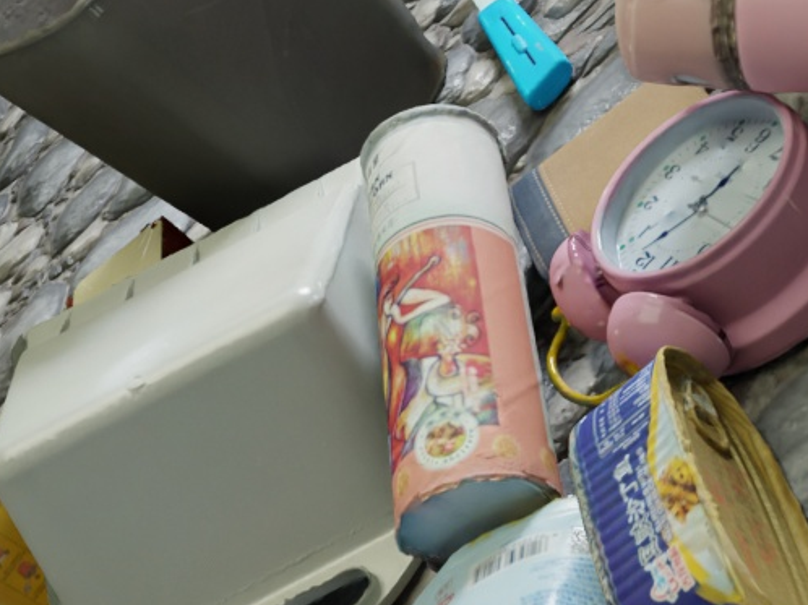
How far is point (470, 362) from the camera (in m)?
0.621
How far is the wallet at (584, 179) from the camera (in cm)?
71.7
